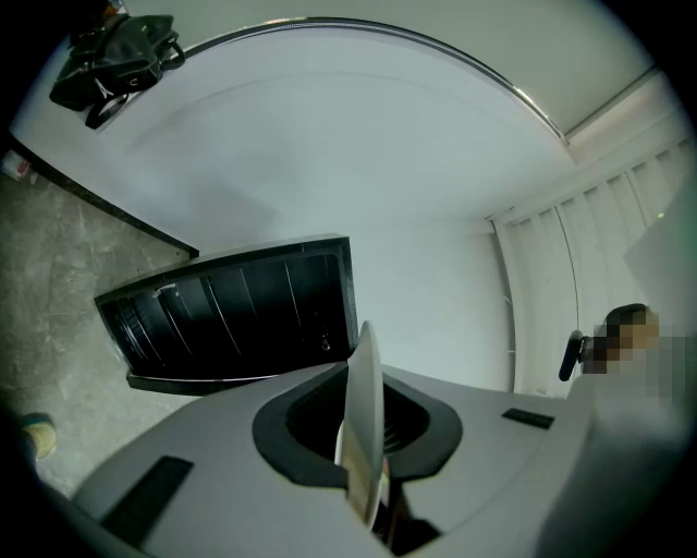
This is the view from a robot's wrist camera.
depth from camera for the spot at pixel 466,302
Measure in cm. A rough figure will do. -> approx. 127 centimeters
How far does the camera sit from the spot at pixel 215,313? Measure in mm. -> approx. 584 millimeters
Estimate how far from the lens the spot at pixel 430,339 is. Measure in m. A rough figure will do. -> approx. 1.18 meters
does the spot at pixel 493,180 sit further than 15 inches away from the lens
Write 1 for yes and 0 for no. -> 1
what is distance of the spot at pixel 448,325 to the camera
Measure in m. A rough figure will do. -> approx. 1.21 meters
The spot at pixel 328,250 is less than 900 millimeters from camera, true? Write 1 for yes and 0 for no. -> 1
